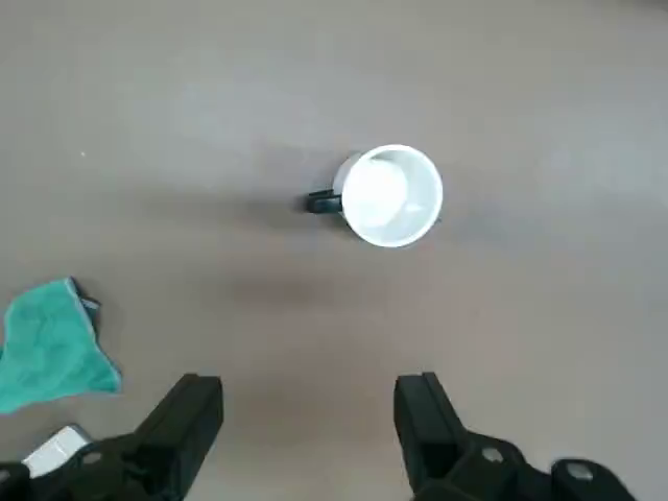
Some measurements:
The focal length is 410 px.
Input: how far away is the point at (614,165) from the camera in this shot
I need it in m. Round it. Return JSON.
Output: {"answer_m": 0.51}
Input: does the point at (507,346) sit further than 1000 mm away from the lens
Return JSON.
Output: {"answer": false}
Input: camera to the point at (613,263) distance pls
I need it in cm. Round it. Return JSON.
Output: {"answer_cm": 54}
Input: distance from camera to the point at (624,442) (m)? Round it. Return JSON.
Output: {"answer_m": 0.62}
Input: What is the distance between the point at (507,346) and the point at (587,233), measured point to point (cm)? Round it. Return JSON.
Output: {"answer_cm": 18}
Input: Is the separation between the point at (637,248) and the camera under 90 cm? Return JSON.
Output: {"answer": true}
